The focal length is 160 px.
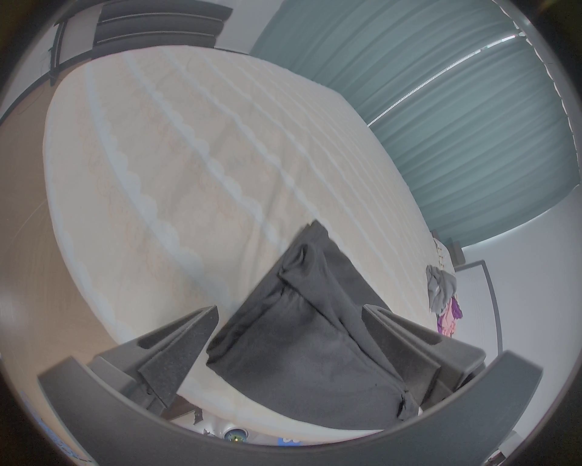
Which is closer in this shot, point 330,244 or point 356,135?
point 330,244

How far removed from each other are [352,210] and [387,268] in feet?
0.491

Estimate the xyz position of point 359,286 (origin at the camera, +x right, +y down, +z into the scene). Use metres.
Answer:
(0.100, 0.077, 0.208)

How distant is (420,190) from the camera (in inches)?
50.76

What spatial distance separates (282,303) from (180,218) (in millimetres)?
116

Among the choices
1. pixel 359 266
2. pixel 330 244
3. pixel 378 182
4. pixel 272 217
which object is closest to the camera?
pixel 272 217

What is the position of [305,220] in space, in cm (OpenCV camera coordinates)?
(1.9, -1.6, 20.0)

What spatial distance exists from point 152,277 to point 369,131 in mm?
1242

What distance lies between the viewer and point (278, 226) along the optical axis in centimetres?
17.1

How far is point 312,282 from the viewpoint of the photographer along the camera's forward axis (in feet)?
0.521

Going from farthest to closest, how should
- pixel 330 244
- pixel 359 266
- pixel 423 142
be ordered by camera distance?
pixel 423 142, pixel 359 266, pixel 330 244

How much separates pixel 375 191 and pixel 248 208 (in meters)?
0.393

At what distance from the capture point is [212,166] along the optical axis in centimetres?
14.4

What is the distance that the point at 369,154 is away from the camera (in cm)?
55.7

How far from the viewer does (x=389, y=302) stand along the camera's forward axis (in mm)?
265

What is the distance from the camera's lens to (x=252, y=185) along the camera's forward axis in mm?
167

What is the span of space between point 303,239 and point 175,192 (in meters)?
0.139

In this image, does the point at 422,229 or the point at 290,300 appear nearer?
the point at 290,300

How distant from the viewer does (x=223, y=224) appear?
0.441 ft

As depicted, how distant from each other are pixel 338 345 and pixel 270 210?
170 millimetres

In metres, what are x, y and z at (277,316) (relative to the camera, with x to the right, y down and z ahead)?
(-0.012, 0.075, 0.131)

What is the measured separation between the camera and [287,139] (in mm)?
239

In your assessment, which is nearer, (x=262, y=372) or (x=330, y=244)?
(x=262, y=372)
